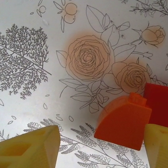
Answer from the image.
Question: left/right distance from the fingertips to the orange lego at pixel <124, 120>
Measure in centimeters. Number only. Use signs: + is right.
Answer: 1.5

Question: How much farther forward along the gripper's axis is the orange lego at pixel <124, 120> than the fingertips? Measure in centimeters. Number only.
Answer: 1.0

